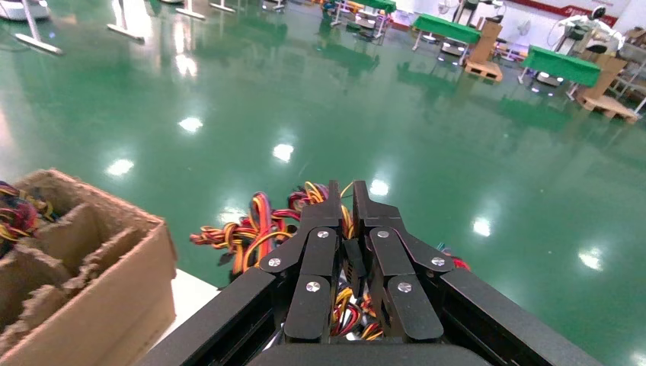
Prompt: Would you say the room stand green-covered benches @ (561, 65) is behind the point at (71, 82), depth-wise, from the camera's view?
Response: yes

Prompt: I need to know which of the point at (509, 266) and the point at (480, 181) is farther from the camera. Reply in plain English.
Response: the point at (480, 181)

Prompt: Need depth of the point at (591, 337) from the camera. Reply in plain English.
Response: Its depth is about 1.85 m.

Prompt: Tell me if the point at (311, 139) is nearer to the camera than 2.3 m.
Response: no

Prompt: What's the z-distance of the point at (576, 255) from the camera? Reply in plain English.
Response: Its depth is about 2.38 m.

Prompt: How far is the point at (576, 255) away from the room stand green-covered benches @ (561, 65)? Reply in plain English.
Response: About 5.20 m.

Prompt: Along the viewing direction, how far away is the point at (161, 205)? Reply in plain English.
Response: Around 1.93 m.

